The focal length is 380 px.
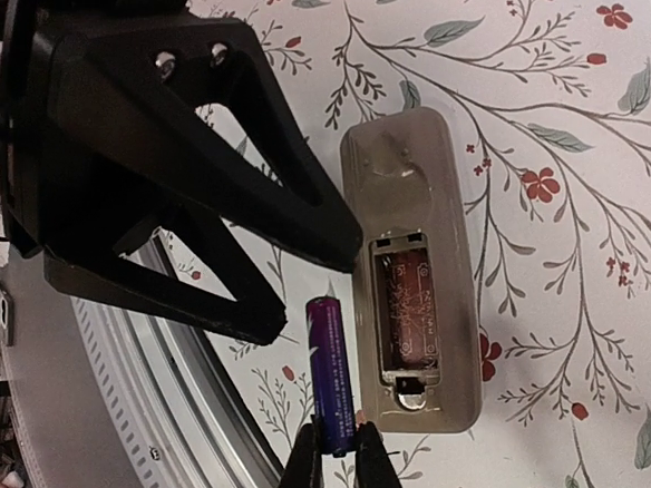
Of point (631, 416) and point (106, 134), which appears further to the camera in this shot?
point (631, 416)

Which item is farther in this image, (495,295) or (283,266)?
(283,266)

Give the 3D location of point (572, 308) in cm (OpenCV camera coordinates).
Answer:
(9.5, 2.5, 12.3)

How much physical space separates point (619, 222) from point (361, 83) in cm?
13.7

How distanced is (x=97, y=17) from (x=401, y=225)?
0.12 metres

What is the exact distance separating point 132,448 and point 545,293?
307 mm

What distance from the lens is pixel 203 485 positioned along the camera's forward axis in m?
0.21

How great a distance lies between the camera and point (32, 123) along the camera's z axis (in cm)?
6.7

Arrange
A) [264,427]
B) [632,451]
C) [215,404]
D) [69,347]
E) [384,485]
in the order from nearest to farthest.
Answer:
[384,485] < [632,451] < [264,427] < [215,404] < [69,347]

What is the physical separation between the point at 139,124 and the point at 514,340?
5.64 inches

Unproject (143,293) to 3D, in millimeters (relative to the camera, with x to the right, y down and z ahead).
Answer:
(-54, 15, 103)

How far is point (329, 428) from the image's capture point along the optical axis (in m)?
0.08

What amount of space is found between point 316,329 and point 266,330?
2.5 centimetres

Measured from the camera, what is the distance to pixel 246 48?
0.10 metres

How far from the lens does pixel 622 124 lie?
0.12 m

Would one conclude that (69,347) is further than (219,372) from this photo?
Yes

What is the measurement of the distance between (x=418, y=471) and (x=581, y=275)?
0.11 m

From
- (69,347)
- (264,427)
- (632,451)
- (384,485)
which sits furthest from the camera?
(69,347)

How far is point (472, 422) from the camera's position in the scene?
0.12 m

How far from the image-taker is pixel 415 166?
0.461ft

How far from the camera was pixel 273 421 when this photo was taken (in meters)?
0.19

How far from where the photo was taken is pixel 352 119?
0.18 metres

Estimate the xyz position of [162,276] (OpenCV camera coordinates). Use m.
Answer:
(-0.050, 0.010, 0.109)
